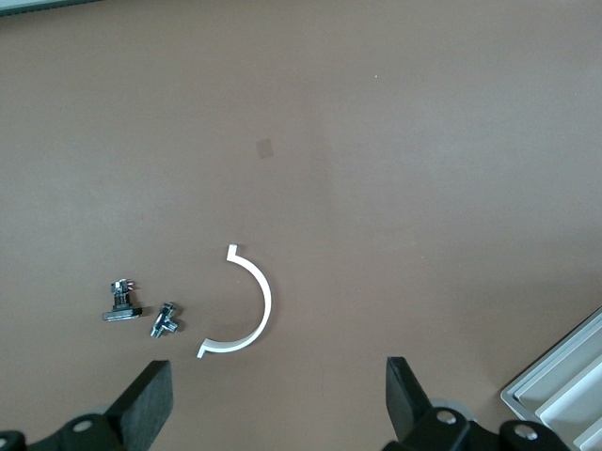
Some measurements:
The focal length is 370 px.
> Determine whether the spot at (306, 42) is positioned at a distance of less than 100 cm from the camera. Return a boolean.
true
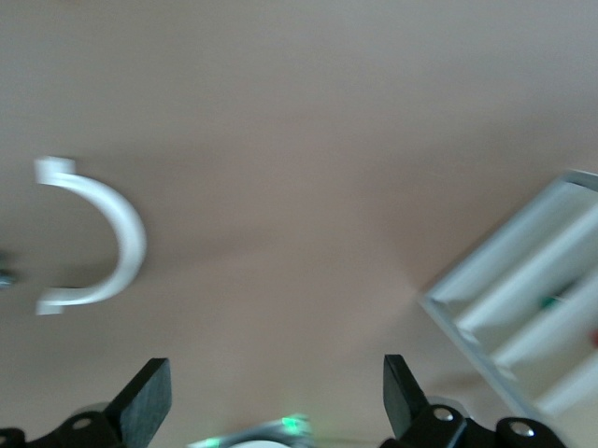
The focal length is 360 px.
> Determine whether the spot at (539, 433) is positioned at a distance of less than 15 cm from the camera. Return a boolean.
true
